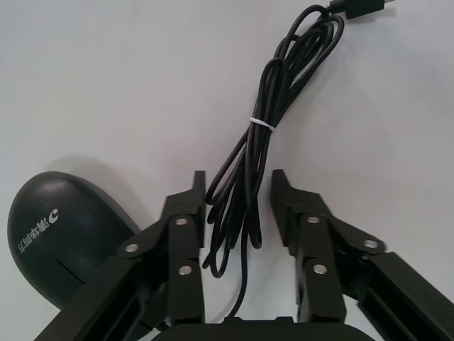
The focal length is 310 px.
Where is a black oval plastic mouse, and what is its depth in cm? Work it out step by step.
Pixel: (58, 228)
Edge pixels: (19, 270), (100, 189)
Size in the image = √((100 − 19)² + (270 − 189)²) = 115 px
Actual size ≈ 6.9 cm
Depth = focal length × actual size ÷ size in the image = 310 × 6.9 ÷ 115 = 18.6 cm
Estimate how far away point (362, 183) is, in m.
0.169
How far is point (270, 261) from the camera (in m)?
0.181
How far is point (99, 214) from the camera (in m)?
0.181
